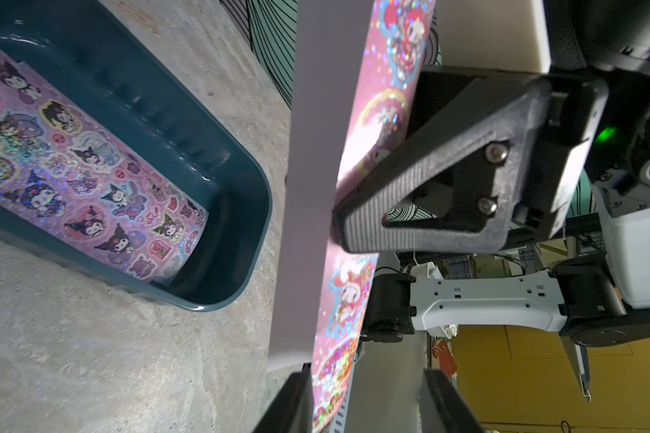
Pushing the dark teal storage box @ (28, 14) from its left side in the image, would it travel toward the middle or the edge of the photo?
The middle.
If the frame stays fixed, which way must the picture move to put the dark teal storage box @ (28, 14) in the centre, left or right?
Right.
